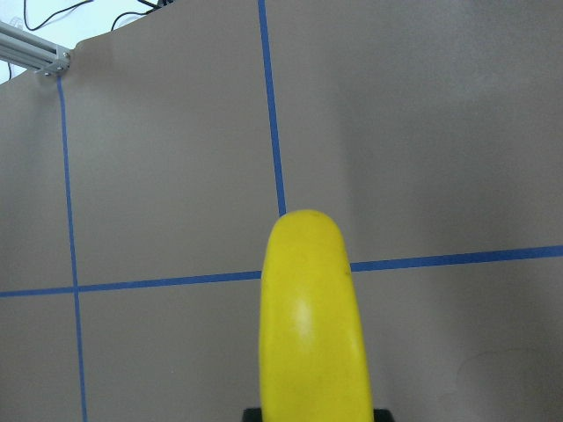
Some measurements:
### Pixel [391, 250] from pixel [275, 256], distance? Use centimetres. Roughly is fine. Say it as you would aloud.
thirty centimetres

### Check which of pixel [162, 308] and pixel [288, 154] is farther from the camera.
pixel [162, 308]

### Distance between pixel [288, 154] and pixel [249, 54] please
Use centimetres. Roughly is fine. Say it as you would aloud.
fourteen centimetres

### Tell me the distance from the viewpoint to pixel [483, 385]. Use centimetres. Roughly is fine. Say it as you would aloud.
forty centimetres

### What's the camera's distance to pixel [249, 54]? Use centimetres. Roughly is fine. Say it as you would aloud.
fifty-two centimetres

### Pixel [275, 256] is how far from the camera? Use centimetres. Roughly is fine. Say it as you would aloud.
sixteen centimetres

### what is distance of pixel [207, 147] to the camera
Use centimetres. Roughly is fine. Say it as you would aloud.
fifty-five centimetres

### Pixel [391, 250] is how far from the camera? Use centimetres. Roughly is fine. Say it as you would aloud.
forty-four centimetres

